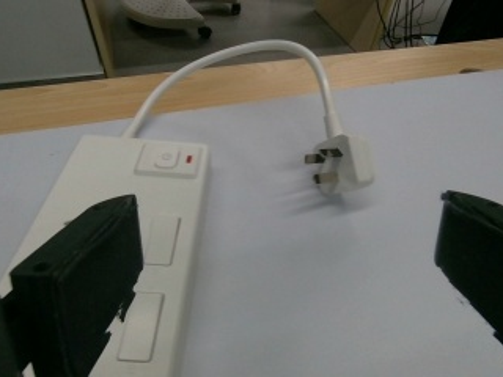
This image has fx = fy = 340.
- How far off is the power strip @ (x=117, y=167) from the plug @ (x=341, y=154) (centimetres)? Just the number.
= 14.0
